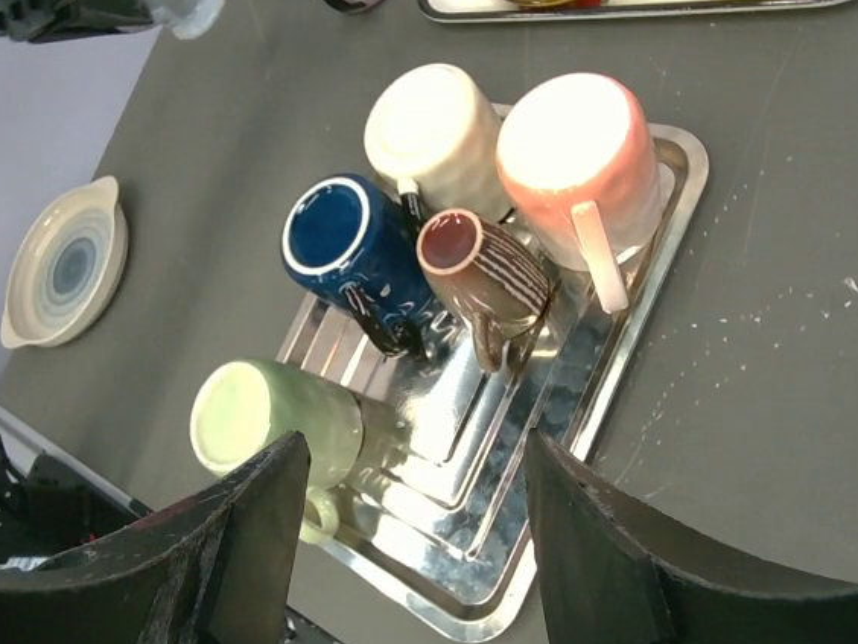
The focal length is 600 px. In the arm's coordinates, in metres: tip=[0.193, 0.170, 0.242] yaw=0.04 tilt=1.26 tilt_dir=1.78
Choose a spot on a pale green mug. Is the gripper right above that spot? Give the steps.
Pale green mug: at (253, 401)
Going straight down, the gripper lands at: (604, 522)
Error right in the picture ≈ -0.193 m
Error up in the picture ≈ 0.074 m
Picture right, in the arm's axes = (cos(yaw), sin(yaw)) = (cos(0.04), sin(0.04)) = (0.999, 0.040)
Picture up, in the arm's axes = (-sin(yaw), cos(yaw)) = (-0.040, 0.999)
Move = error right · picture right + error up · picture up = -0.193 · (0.999, 0.040) + 0.074 · (-0.040, 0.999) = (-0.196, 0.066) m
New position = tip + move = (0.193, 0.170) + (-0.196, 0.066) = (-0.003, 0.236) m
Length of the move = √((-0.196)² + 0.066²) = 0.207 m
Lined up (within 0.02 m)? 0.207 ≥ 0.02, so no
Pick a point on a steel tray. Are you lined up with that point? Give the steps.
Steel tray: at (432, 533)
Going straight down, the gripper lands at: (604, 522)
Error right in the picture ≈ -0.112 m
Error up in the picture ≈ -0.003 m
Picture right, in the arm's axes = (cos(yaw), sin(yaw)) = (cos(0.04), sin(0.04)) = (0.999, 0.040)
Picture up, in the arm's axes = (-sin(yaw), cos(yaw)) = (-0.040, 0.999)
Move = error right · picture right + error up · picture up = -0.112 · (0.999, 0.040) + (-0.003) · (-0.040, 0.999) = (-0.112, -0.007) m
New position = tip + move = (0.193, 0.170) + (-0.112, -0.007) = (0.081, 0.163) m
Length of the move = √((-0.112)² + (-0.007)²) = 0.112 m
Lined up (within 0.02 m)? 0.112 ≥ 0.02, so no
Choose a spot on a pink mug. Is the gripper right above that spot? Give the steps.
Pink mug: at (580, 180)
Going straight down, the gripper lands at: (604, 522)
Error right in the picture ≈ 0.022 m, after correcting for the viewing angle (in raw pixels, the point is left of the landing spot)
Error up in the picture ≈ 0.164 m
Picture right, in the arm's axes = (cos(yaw), sin(yaw)) = (cos(0.04), sin(0.04)) = (0.999, 0.040)
Picture up, in the arm's axes = (-sin(yaw), cos(yaw)) = (-0.040, 0.999)
Move = error right · picture right + error up · picture up = 0.022 · (0.999, 0.040) + 0.164 · (-0.040, 0.999) = (0.015, 0.165) m
New position = tip + move = (0.193, 0.170) + (0.015, 0.165) = (0.208, 0.335) m
Length of the move = √(0.015² + 0.165²) = 0.166 m
Lined up (within 0.02 m)? 0.166 ≥ 0.02, so no
